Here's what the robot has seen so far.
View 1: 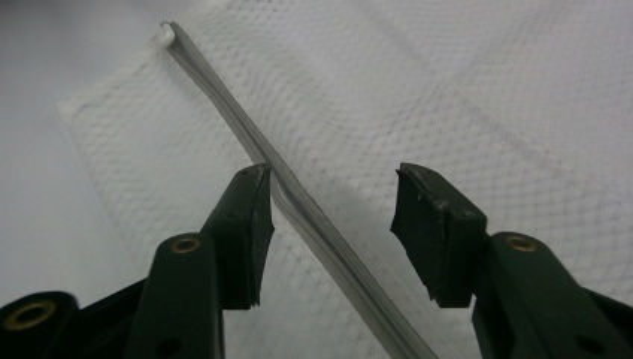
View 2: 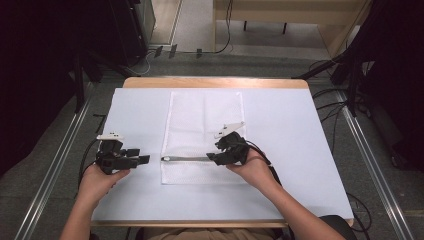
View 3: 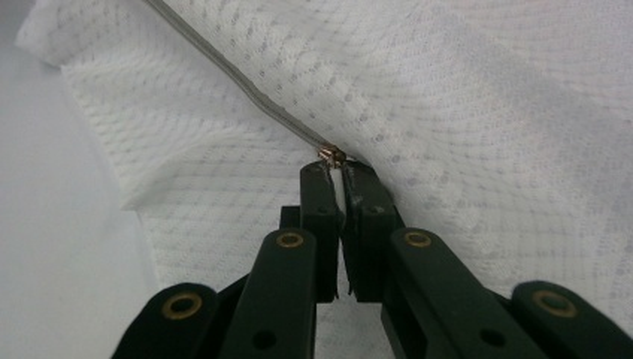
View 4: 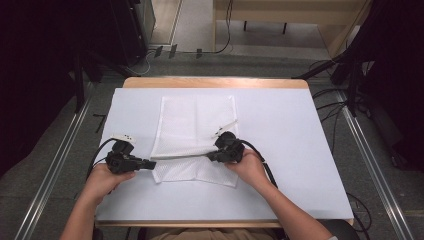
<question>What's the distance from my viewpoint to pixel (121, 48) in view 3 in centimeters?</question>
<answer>16</answer>
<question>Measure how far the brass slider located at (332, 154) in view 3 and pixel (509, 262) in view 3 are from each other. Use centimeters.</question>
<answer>6</answer>
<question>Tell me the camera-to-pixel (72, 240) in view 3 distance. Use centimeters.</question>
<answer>14</answer>
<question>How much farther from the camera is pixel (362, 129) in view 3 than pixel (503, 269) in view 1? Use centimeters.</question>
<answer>3</answer>
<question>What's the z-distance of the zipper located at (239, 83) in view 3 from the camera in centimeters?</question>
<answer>11</answer>
